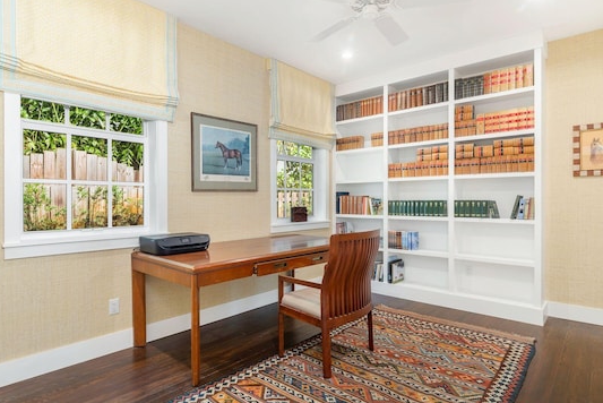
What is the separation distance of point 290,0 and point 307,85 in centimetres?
154

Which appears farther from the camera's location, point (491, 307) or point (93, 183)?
point (491, 307)

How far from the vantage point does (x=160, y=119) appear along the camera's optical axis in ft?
9.65

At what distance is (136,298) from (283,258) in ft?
3.86

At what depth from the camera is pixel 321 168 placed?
468 cm

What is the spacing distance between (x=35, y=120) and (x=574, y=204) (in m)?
4.43

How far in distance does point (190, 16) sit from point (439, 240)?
3360mm

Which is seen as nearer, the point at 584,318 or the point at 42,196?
the point at 42,196

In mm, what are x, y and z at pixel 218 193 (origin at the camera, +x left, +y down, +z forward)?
(781, -79, 3425)

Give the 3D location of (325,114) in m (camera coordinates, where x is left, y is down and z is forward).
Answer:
(-0.30, -1.09, 4.52)

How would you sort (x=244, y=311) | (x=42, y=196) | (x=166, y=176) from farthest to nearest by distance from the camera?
(x=244, y=311), (x=166, y=176), (x=42, y=196)

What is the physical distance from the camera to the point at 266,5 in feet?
9.19

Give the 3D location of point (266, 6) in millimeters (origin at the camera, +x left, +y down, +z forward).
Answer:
(268, -1510, 2816)

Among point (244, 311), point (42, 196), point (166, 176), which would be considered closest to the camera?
point (42, 196)

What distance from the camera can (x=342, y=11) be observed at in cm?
286

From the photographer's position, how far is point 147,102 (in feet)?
9.31

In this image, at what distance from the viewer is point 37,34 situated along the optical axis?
90.2 inches

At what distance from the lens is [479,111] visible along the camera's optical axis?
12.4 feet

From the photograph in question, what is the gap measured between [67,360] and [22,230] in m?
0.91

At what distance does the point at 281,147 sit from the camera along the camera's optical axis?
4.25 meters

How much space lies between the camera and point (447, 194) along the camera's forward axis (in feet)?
13.1

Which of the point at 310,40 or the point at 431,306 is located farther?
the point at 431,306

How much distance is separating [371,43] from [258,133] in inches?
55.5
